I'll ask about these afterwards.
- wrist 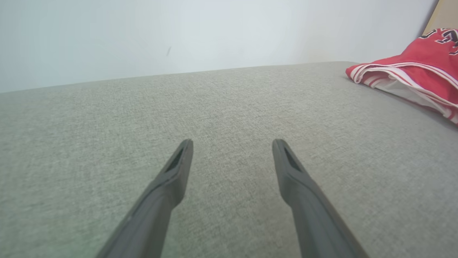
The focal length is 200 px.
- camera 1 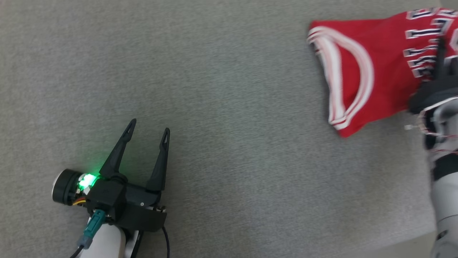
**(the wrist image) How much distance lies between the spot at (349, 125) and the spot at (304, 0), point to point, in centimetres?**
50

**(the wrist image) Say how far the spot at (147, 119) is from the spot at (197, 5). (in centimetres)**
35

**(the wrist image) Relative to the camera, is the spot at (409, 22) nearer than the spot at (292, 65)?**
no

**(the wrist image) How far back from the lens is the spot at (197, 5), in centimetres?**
41

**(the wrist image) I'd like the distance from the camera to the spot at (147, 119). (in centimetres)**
16

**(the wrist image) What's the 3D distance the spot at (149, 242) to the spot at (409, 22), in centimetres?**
116

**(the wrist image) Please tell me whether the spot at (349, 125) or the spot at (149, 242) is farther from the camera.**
spot at (349, 125)

